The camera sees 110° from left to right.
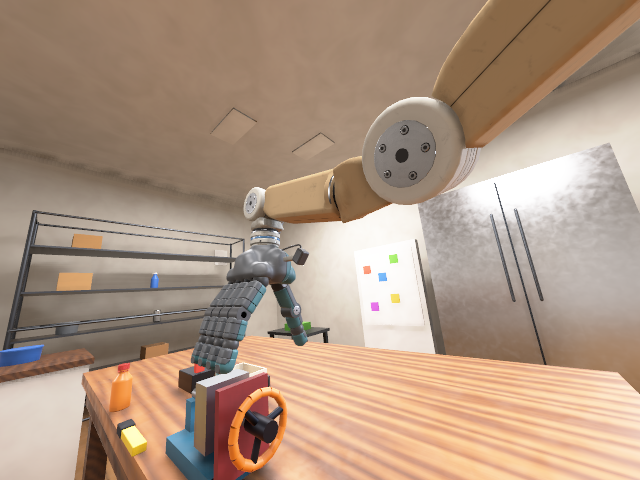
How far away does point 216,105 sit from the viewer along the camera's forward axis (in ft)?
7.97

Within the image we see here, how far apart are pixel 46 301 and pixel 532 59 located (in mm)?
4476

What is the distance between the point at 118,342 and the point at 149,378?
312.4 cm

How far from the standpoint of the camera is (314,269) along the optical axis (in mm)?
4698

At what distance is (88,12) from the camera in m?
1.59

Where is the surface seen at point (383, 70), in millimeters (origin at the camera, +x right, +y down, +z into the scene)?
(616, -1643, 2196)

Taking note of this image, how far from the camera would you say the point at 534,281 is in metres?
1.99

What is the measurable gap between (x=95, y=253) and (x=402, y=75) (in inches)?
159.46

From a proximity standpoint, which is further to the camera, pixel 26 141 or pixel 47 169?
pixel 47 169

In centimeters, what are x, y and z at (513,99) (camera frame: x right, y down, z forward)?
(13.7, -9.9, 16.0)

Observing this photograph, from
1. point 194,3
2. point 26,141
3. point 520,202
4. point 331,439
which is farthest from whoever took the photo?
point 26,141

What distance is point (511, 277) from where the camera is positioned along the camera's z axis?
208.9 cm

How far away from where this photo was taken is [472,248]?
2.31 meters

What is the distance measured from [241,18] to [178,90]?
3.212ft

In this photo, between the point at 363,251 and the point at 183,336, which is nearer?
the point at 363,251

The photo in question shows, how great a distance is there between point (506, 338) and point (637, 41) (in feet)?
9.97

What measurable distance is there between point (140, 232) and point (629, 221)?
5560mm

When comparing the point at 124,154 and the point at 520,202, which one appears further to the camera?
the point at 124,154

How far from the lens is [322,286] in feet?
14.78

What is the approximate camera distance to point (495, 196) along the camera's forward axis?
7.344ft

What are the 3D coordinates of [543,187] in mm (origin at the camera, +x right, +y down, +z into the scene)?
(1993, -468, 2019)

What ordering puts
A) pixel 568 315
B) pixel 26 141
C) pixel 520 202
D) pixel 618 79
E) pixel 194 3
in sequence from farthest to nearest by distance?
pixel 26 141 → pixel 618 79 → pixel 520 202 → pixel 568 315 → pixel 194 3

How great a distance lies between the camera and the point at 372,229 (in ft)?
12.88
